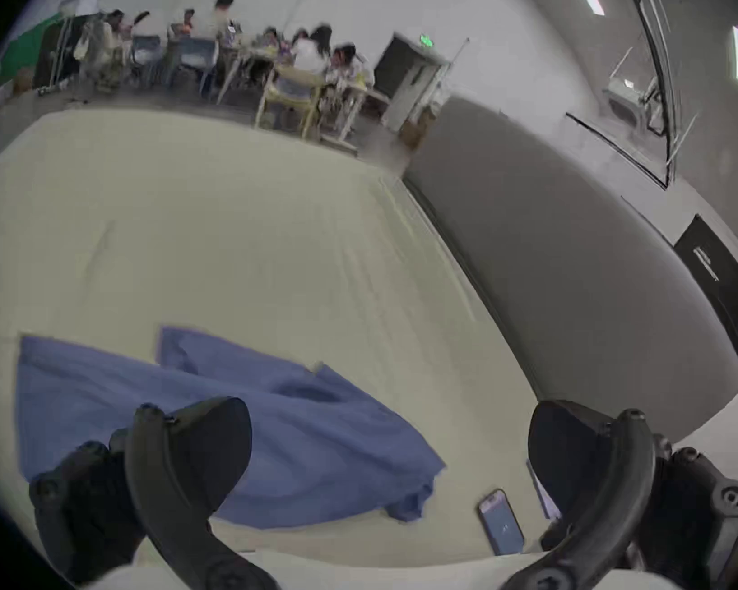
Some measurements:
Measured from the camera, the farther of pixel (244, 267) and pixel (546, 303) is pixel (546, 303).
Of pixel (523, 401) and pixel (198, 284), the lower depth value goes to pixel (198, 284).
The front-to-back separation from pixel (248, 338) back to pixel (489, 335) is 11.0 inches.
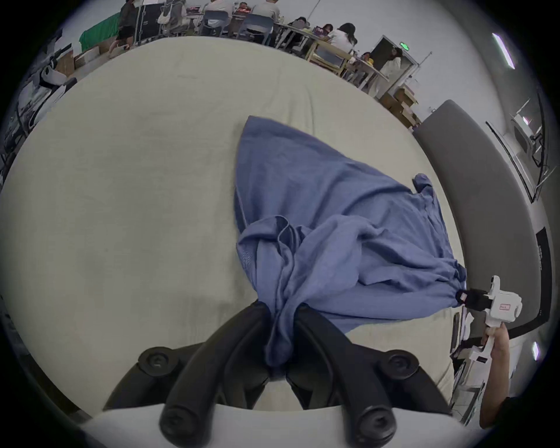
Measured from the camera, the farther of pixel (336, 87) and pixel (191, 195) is pixel (336, 87).
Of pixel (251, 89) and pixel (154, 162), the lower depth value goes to pixel (154, 162).
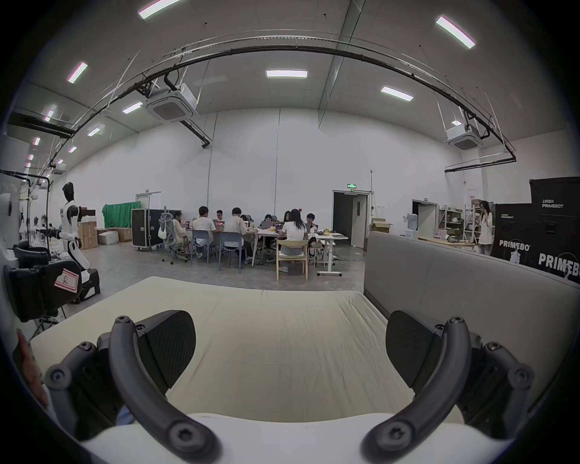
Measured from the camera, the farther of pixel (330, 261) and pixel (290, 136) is pixel (290, 136).
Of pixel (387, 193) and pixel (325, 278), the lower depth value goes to pixel (325, 278).
